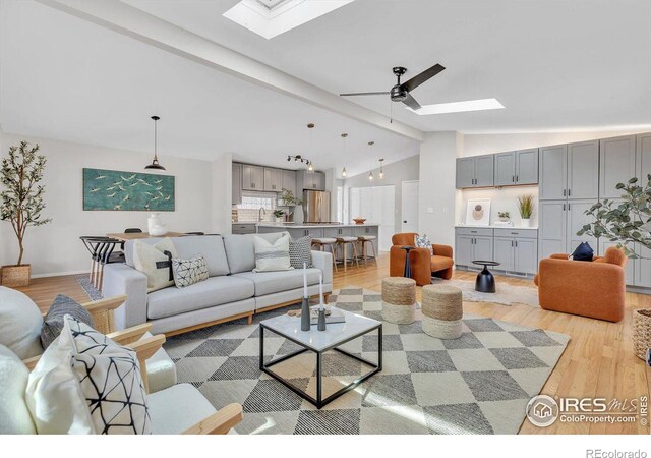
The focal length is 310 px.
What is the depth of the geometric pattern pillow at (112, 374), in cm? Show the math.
Edges: (69, 315), (100, 434)
True size ≈ 33.6 cm
Size in pixels = sqrt((100 - 69)^2 + (434 - 315)^2) = 123 px
Depth = focal length * true size / size in pixels = 310 * 33.6 / 123 = 84.7 cm
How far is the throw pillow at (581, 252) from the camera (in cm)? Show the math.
Edges: (571, 254), (594, 254)
True size ≈ 26.1 cm
Size in pixels = 594 - 571 = 23 px
Depth = focal length * true size / size in pixels = 310 * 26.1 / 23 = 351.8 cm
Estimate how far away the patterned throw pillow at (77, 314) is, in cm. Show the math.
Edges: (40, 338), (91, 315)
True size ≈ 23.7 cm
Size in pixels = sqrt((91 - 40)^2 + (338 - 315)^2) = 56 px
Depth = focal length * true size / size in pixels = 310 * 23.7 / 56 = 131.2 cm
